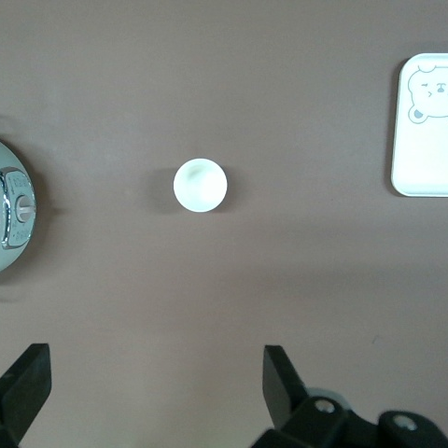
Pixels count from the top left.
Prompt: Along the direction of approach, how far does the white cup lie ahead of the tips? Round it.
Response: Approximately 37 cm.

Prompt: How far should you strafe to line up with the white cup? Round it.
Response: 4 cm to the right.

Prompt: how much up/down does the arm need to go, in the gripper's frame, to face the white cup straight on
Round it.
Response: 10 cm up.

